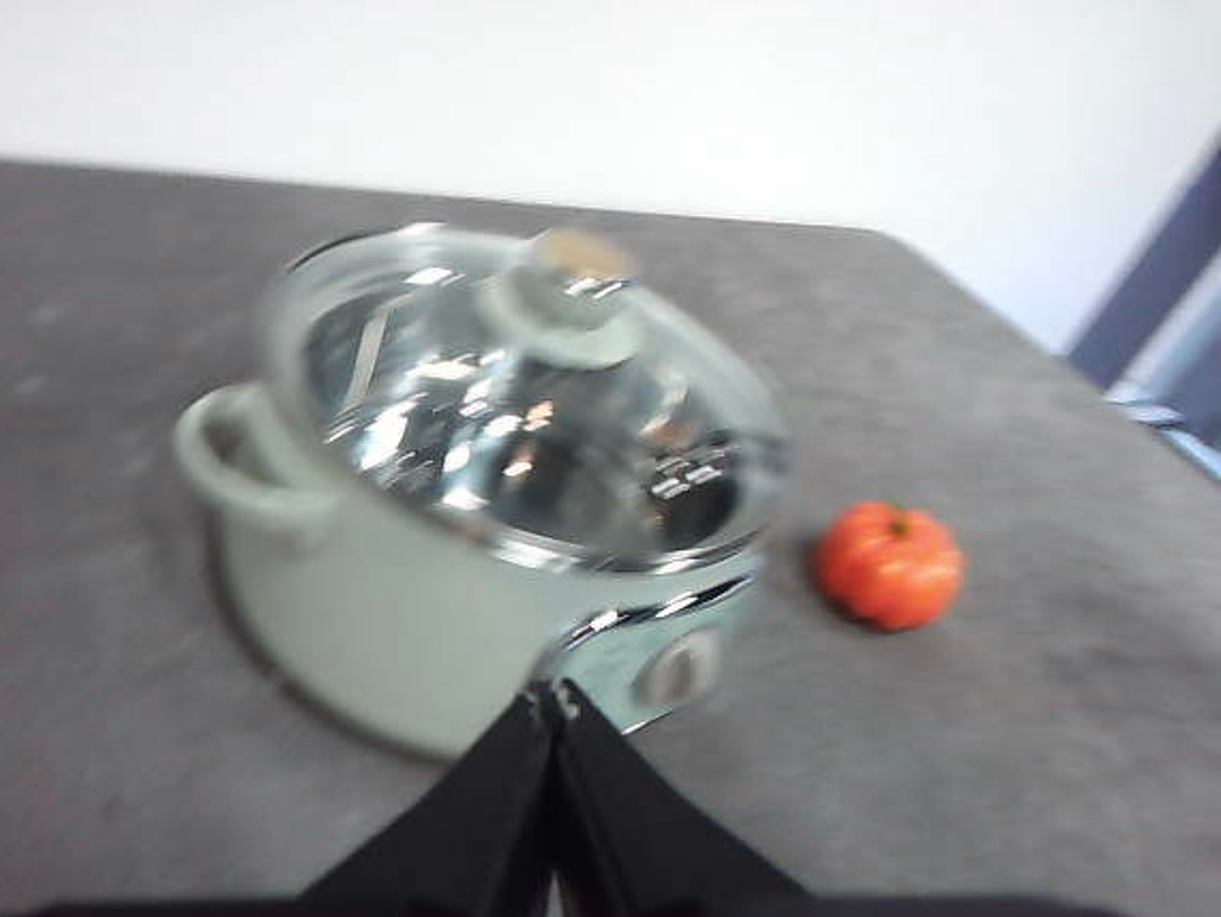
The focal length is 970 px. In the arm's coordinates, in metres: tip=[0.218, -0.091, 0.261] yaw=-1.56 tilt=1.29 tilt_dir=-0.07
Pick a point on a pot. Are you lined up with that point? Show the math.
Pot: pixel (472, 538)
Going straight down, the gripper lands: below the image
Error right in the image ≈ 0.004 m
Error up in the image ≈ 0.174 m
Image right, in the arm's axes = (cos(yaw), sin(yaw)) = (cos(-1.56), sin(-1.56)) = (0.011, -1.000)
Image up, in the arm's axes = (-sin(yaw), cos(yaw)) = (1.000, 0.011)
Move = error right * image right + error up * image up = 0.004 * (0.011, -1.000) + 0.174 * (1.000, 0.011) = (0.174, -0.002) m
New position = tip + move = (0.218, -0.091) + (0.174, -0.002) = (0.392, -0.093) m
Length of the move = sqrt(0.174^2 + (-0.002)^2) = 0.174 m
Lined up (within 0.02 m)? 0.174 >= 0.02, so no
